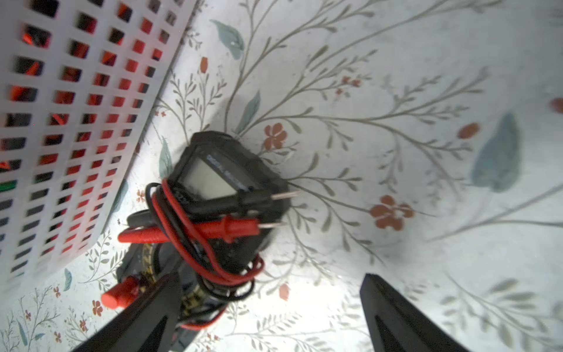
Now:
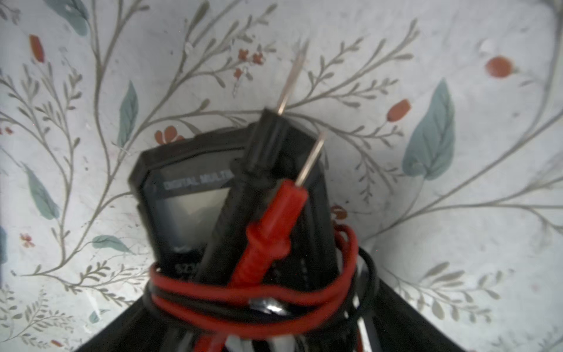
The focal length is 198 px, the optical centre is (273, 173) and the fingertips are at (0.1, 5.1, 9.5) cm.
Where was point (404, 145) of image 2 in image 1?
[472, 159]
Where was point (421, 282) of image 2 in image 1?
[487, 297]
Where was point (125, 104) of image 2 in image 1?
[250, 105]
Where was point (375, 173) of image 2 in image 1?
[444, 180]
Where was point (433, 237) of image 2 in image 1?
[500, 250]
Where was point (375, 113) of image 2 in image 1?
[448, 130]
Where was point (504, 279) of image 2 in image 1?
out of view
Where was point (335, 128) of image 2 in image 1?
[411, 139]
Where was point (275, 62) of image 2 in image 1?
[369, 86]
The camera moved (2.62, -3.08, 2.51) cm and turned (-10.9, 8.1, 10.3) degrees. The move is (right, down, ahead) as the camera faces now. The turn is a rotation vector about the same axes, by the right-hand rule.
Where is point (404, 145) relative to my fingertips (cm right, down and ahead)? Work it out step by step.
Match in image 1: (472, 159)
Lens distortion: small
Without the rotation = (472, 159) rotated by (10.9, -8.1, -10.3) degrees = (422, 93)
Parallax in y = 93 − 145 = -52 px
Pixels from centre = 93 − 173 = -80 px
Depth = (focal length × move down − pixels from centre × move ahead) ÷ parallax = (198 × (-3.08) − (-80) × 2.51) ÷ (-52) = (-609.84 − (-200.8)) ÷ (-52) = -409.04 ÷ (-52) = 7.9 cm
Right of the camera = (x − centre x) × depth ÷ focal length = (404 − 273) × 7.9 ÷ 198 = 5.2 cm
Down from the camera = (y − centre y) × depth ÷ focal length = (145 − 173) × 7.9 ÷ 198 = -1.1 cm
From the fingertips = (right, down, depth) − fingertips = (5.2, -1.1, 7.9) − (0.1, 5.1, 9.5) = (5.1, -6.2, -1.6) cm
Between the fingers? no
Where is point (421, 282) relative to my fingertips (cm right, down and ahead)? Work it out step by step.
Match in image 1: (487, 297)
Lens distortion: small
Without the rotation = (487, 297) rotated by (10.9, -8.1, -10.3) degrees = (434, 209)
Parallax in y = 209 − 282 = -73 px
Pixels from centre = 209 − 173 = 36 px
Depth = (focal length × move down − pixels from centre × move ahead) ÷ parallax = (198 × (-3.08) − 36 × 2.51) ÷ (-73) = (-609.84 − 90.36) ÷ (-73) = -700.2 ÷ (-73) = 9.6 cm
Right of the camera ≈ 7.2 cm
Down from the camera ≈ 5.0 cm
From the fingertips = (right, down, depth) − fingertips = (7.2, 5.0, 9.6) − (0.1, 5.1, 9.5) = (7.1, -0.1, 0.1) cm
Between the fingers? no
